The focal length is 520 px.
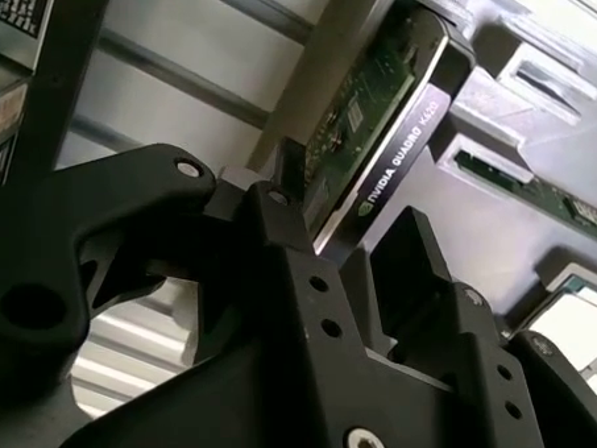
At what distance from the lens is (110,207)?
8.8 centimetres

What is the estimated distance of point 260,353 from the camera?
0.254ft

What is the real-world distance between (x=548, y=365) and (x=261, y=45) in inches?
5.90

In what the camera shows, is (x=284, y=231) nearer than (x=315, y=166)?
Yes

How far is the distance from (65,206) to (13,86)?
12.2cm

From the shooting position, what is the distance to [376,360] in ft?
0.286

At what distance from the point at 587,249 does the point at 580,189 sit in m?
0.033

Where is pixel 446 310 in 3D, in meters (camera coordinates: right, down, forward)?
(0.034, 0.020, 0.119)

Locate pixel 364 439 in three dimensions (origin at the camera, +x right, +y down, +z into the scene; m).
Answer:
(0.008, 0.026, 0.062)

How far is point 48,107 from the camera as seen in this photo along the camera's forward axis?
0.195m

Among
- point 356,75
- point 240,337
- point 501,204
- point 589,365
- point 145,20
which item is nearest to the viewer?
point 240,337

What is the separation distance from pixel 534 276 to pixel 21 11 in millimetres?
235

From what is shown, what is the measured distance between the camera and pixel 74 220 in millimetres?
81

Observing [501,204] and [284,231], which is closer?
[284,231]

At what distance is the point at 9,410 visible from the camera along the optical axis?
0.062m

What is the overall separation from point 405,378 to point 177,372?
23.6cm

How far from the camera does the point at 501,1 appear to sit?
0.590 ft

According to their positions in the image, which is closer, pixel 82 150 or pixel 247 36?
pixel 247 36

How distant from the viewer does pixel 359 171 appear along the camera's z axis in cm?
13.9

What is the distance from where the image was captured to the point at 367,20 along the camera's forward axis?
0.153 m

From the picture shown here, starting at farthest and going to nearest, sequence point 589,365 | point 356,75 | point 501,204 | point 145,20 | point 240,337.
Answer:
point 589,365
point 501,204
point 145,20
point 356,75
point 240,337

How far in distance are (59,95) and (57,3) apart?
0.033 metres

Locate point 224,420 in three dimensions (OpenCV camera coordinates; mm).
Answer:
(-9, 24, 65)
